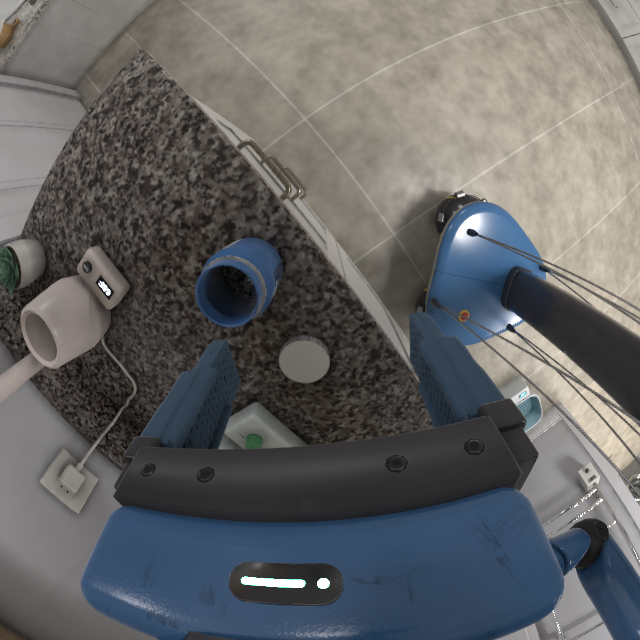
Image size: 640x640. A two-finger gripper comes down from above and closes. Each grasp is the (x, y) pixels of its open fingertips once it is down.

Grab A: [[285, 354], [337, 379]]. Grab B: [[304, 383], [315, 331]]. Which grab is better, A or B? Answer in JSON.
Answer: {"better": "B", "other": "finger_hits_object"}

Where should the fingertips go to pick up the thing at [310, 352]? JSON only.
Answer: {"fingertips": [[272, 354], [335, 361]]}

